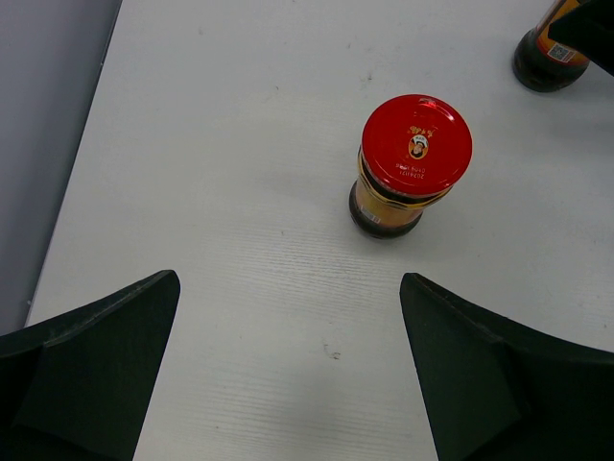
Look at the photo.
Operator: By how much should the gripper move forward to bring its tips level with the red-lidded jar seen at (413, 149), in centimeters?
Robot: About 9.5 cm.
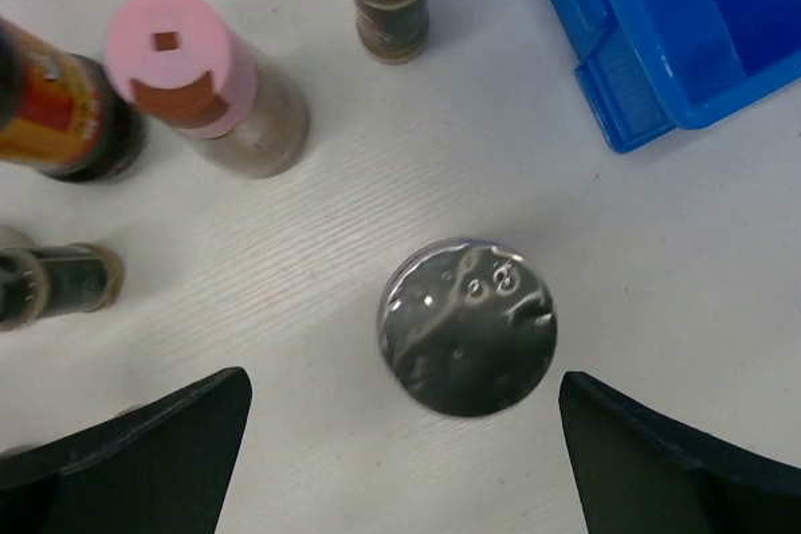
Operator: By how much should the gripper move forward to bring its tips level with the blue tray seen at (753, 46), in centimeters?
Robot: About 21.0 cm.
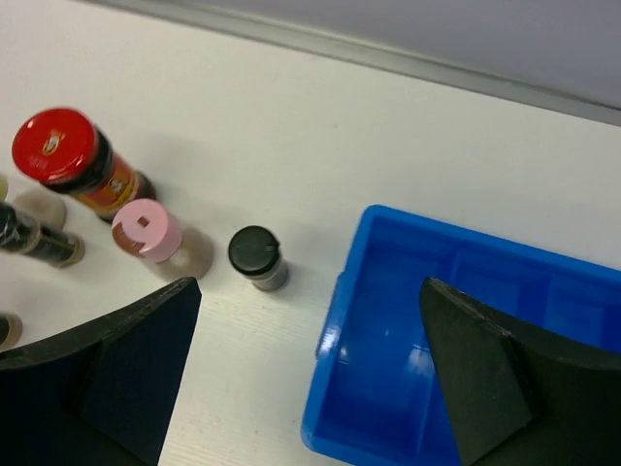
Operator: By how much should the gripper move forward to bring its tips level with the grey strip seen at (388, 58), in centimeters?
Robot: About 39.6 cm.
